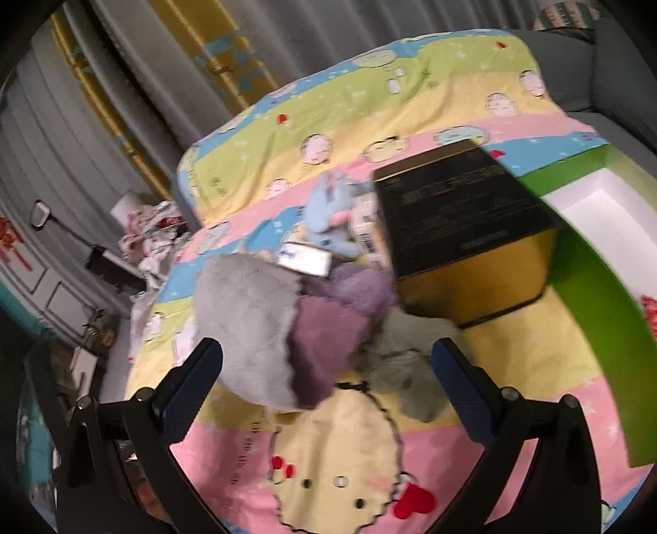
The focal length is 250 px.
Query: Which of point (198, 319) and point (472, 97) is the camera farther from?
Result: point (472, 97)
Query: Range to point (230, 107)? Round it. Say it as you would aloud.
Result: eighty-two centimetres
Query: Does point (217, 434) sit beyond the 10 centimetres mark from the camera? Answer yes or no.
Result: yes
